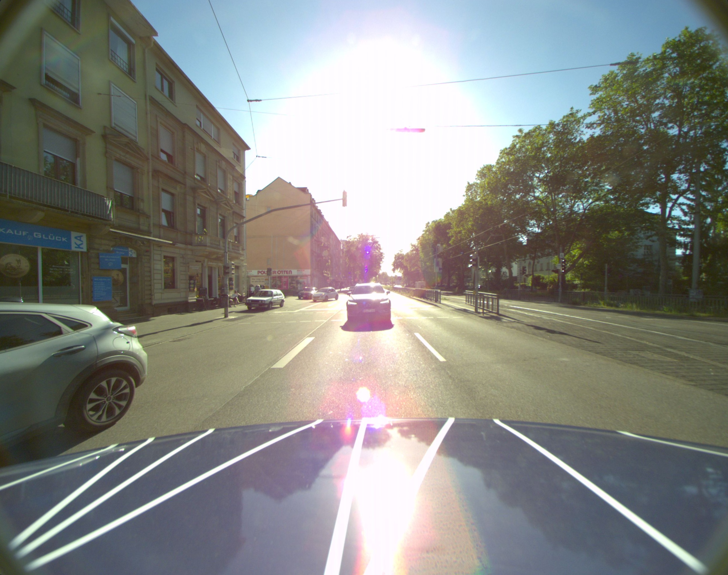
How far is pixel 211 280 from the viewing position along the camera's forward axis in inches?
732

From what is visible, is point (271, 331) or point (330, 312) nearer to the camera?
point (271, 331)

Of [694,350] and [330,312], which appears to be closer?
[694,350]

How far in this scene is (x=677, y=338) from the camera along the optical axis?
7.21 meters

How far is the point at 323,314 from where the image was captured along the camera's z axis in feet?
50.4

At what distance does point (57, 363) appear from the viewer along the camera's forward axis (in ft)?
8.49

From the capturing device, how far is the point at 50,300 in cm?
918

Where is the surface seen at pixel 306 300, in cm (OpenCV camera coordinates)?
(-682, 120, 2965)

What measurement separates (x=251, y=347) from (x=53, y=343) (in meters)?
4.94

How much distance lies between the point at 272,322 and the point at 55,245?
26.4ft

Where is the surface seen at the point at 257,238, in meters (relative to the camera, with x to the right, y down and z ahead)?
(-21.27, -10.27, 50.39)

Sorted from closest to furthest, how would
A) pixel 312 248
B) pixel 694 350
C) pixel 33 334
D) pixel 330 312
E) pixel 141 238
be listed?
pixel 33 334, pixel 694 350, pixel 141 238, pixel 330 312, pixel 312 248

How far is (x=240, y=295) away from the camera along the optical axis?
22432mm

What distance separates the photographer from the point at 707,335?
24.7 ft

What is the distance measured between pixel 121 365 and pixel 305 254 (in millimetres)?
47533

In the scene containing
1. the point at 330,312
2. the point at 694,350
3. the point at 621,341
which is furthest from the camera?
the point at 330,312

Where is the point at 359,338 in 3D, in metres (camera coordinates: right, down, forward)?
(-0.19, 1.51, 7.99)

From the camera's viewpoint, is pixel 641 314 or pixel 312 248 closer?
pixel 641 314

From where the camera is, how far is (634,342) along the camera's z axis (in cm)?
664

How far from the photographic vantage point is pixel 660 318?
1141 centimetres

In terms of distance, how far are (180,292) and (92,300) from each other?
4.80 m

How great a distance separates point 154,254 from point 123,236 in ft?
5.93

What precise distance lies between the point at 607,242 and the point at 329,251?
55.5 m
